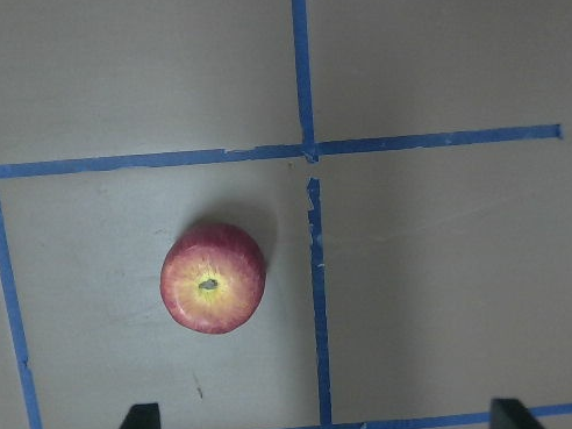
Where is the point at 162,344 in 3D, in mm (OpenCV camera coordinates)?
(-100, 105, 434)

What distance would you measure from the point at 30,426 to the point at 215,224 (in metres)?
0.237

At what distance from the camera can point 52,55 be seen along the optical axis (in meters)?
0.378

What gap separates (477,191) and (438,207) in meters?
0.031

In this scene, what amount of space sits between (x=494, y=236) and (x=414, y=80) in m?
0.138

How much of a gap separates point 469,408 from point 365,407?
0.089 meters

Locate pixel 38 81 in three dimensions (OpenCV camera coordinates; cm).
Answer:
(-17.5, -9.4, 38.1)

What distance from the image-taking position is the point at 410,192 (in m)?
0.412

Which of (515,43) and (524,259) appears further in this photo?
(524,259)

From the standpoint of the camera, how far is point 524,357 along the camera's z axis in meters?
0.450

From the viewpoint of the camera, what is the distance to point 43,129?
1.276 ft

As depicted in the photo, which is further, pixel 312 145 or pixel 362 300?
pixel 362 300

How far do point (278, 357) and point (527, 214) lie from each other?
8.94 inches

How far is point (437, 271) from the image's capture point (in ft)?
1.406

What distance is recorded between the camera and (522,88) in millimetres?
398

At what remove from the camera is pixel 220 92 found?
0.389m

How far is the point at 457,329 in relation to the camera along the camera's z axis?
44.1 cm

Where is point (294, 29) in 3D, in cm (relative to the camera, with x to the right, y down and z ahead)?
(0.6, -13.0, 38.1)

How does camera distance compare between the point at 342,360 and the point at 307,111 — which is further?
the point at 342,360

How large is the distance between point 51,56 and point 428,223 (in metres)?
0.302

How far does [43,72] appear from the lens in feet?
1.247
